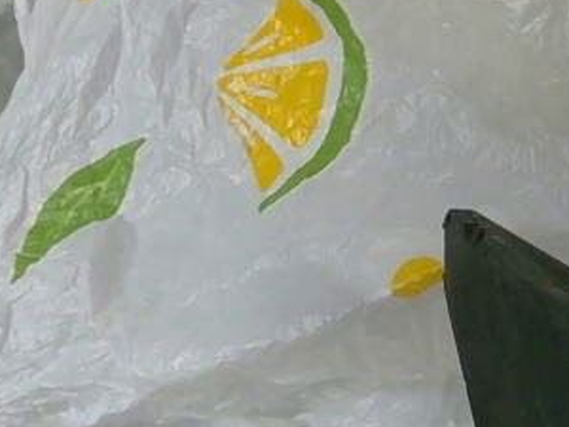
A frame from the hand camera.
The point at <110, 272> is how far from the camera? 0.237 m
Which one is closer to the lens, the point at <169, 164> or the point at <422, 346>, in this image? the point at <422, 346>
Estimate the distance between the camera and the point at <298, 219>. 0.203 m
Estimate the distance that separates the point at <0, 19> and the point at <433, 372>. 0.270 m
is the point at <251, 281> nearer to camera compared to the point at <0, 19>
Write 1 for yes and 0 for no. 1
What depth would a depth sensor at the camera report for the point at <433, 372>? 0.196 m
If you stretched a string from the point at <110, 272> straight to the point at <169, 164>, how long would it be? 0.036 m
